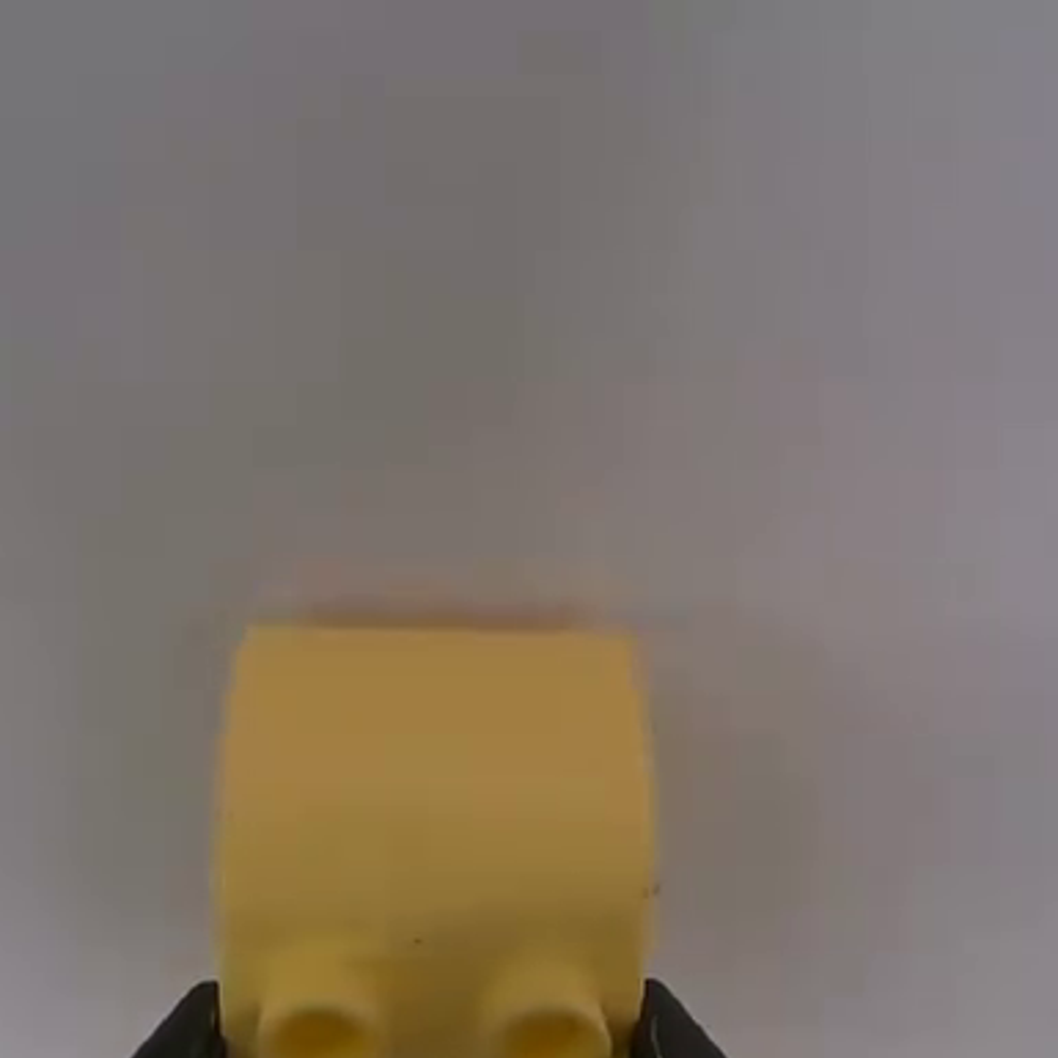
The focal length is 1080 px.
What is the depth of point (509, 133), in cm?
8.0
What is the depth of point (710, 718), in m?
0.100
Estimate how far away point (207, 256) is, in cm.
8.3
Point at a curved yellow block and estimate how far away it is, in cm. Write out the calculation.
Position in the image: (435, 867)
Opposite edges: (225, 941), (645, 946)
Size in pixels = sqrt((645 - 225)^2 + (946 - 941)^2) = 420 px
Physical size ≈ 3.2 cm
Distance from the camera = focal length * physical size / size in pixels = 1080 * 3.2 / 420 = 8.2 cm
